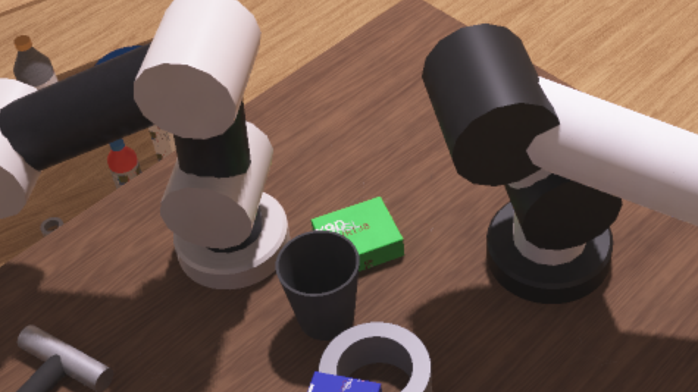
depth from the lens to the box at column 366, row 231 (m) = 1.25
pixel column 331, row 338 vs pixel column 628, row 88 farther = pixel column 628, row 88
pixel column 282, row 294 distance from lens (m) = 1.24
